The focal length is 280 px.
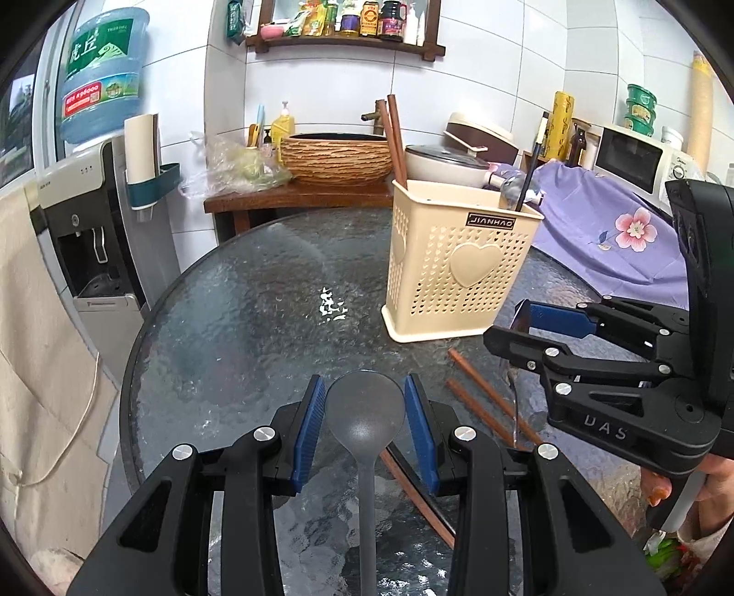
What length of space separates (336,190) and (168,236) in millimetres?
574

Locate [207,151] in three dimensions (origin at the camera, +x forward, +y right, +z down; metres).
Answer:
(0.626, -0.462, -0.455)

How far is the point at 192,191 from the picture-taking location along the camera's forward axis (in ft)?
2.118

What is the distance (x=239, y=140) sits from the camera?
0.881 m

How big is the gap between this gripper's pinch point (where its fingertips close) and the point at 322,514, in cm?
12.0

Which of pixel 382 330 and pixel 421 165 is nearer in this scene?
pixel 382 330

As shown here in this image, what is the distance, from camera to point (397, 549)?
14.0 cm

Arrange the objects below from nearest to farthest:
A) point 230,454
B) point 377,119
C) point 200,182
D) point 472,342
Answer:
point 230,454
point 472,342
point 200,182
point 377,119

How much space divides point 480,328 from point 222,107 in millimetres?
971

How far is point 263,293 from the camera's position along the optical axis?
1.158ft

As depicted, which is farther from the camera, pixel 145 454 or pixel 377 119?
pixel 377 119

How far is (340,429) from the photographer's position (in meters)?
0.113

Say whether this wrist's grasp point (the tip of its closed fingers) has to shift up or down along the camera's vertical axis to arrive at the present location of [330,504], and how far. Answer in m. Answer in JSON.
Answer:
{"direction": "down", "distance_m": 0.106}

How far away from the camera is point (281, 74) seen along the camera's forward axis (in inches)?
31.10

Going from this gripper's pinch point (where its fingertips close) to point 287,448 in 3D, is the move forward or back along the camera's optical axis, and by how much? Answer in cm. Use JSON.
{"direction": "back", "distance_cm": 5.8}

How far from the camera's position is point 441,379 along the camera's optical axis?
0.266 m

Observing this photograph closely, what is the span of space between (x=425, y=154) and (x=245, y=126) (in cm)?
75.6

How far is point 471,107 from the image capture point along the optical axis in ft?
3.115

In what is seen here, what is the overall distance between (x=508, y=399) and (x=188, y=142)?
3.084ft

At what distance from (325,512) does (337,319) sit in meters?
0.211

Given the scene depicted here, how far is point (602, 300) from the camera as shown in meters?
0.139

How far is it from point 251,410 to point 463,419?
0.189 m

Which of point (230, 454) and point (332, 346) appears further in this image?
point (332, 346)

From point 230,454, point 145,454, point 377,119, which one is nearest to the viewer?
point 230,454

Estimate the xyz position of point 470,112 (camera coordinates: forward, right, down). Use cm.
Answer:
(96.4, 46.0, -87.3)

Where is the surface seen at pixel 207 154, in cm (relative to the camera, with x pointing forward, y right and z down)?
(63.0, -46.2, -44.6)

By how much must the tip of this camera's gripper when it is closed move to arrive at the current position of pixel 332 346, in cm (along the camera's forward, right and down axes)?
(16.0, -3.6, 0.5)
